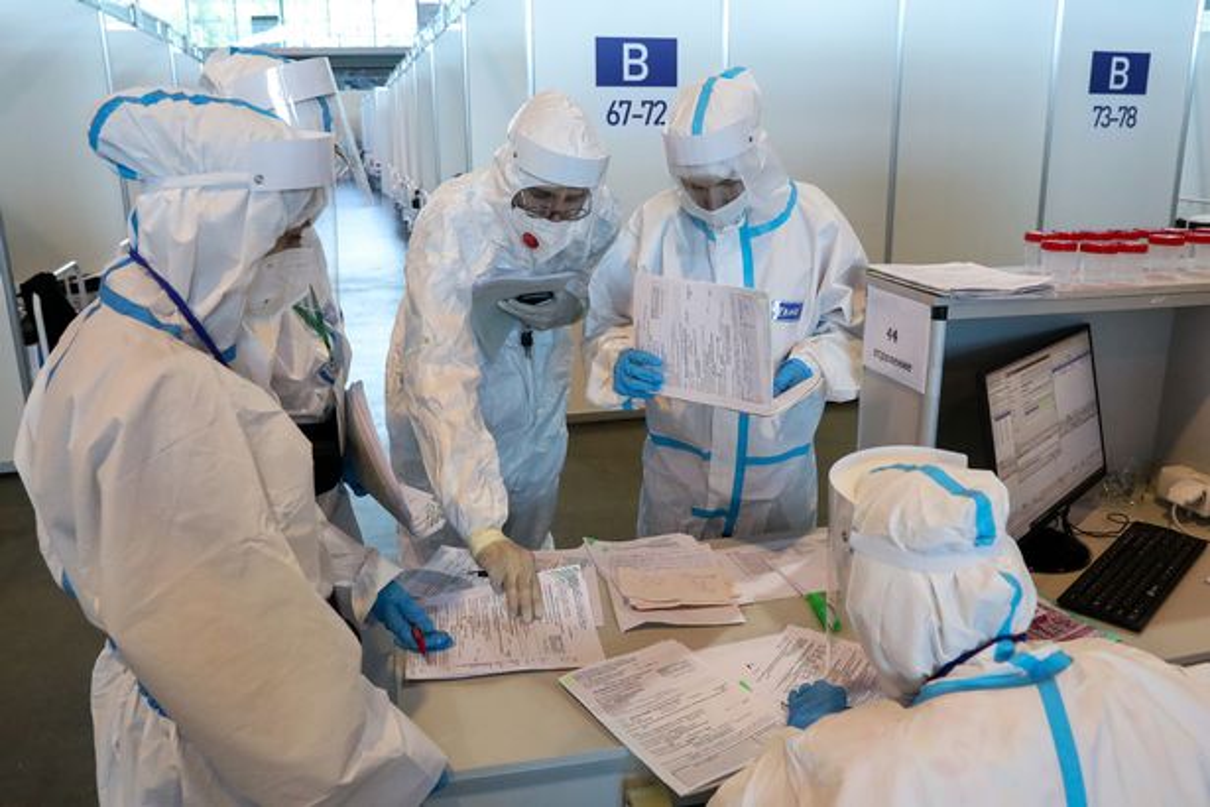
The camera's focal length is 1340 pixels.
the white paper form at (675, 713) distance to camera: 1.74 metres
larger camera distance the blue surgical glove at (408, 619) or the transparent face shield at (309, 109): the transparent face shield
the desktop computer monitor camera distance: 2.13 metres
